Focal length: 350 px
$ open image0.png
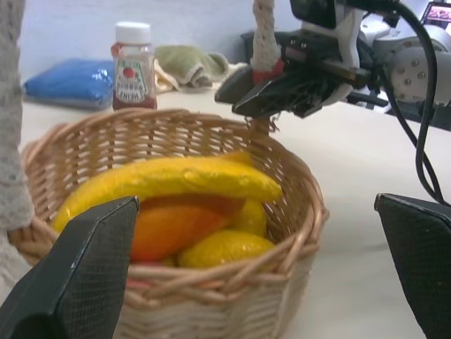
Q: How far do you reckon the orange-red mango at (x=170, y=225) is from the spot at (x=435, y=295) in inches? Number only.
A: 7.0
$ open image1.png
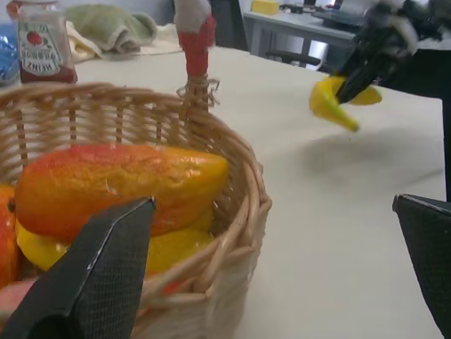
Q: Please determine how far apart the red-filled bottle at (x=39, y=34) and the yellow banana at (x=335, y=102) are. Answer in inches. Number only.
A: 14.4
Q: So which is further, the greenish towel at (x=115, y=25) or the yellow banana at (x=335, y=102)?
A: greenish towel
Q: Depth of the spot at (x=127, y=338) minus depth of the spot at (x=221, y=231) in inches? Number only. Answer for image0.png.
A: -3.6
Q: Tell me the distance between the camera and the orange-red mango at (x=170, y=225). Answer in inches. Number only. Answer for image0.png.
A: 9.1
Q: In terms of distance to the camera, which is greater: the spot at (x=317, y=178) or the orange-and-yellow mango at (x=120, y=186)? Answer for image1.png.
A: spot at (x=317, y=178)
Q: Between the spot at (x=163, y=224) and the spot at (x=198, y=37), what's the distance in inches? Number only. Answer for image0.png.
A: 30.4
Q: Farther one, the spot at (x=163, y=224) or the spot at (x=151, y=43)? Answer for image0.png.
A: spot at (x=151, y=43)
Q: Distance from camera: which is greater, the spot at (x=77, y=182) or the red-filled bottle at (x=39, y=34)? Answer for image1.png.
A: red-filled bottle at (x=39, y=34)
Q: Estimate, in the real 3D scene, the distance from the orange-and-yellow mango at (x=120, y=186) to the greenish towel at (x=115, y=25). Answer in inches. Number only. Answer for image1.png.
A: 23.1
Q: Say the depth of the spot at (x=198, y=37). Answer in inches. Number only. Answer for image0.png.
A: 35.6
